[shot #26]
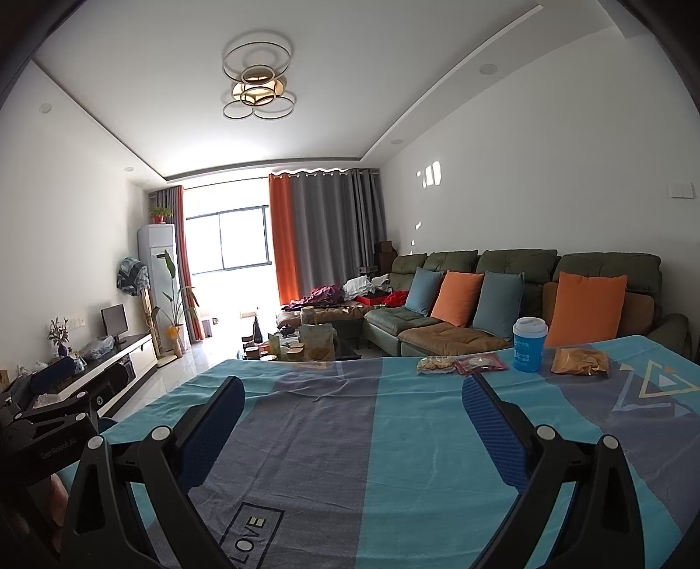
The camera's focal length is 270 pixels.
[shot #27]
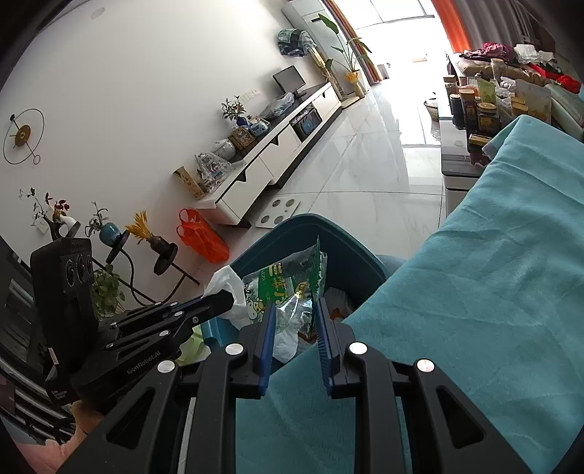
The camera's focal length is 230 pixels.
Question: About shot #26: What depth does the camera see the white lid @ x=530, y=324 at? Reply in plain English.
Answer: It's 1.1 ft away.

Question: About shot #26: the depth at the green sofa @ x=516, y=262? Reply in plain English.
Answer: 5.0 ft or so.

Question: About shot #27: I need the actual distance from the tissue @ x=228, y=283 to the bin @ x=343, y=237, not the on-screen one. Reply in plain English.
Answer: About 0.4 ft apart.

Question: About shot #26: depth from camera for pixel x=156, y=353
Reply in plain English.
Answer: 8.3 ft.

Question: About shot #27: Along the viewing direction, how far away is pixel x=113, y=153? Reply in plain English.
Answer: Around 3.5 ft.

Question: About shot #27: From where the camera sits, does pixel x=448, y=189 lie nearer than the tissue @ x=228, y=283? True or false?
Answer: false

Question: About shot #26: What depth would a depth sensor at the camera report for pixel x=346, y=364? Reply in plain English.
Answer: About 1.5 ft from the camera.

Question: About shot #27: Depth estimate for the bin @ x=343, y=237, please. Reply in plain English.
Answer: Somewhere near 0.8 ft.

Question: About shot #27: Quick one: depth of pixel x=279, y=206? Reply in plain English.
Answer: Close to 5.3 ft.

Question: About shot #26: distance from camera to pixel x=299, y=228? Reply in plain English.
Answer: Somewhere near 12.1 ft.

